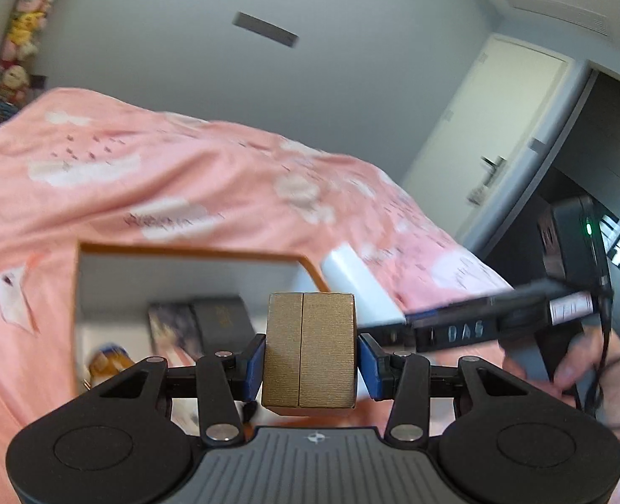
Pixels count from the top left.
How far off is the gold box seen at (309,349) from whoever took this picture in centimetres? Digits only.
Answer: 13.5
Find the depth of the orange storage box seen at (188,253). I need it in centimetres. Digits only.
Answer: 33.0
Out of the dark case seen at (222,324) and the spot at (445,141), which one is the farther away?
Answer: spot at (445,141)
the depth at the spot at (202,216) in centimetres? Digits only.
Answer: 51.4
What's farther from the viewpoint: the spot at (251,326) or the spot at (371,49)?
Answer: spot at (371,49)
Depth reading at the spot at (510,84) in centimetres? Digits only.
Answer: 181.3
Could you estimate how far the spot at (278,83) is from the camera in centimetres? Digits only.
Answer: 181.1
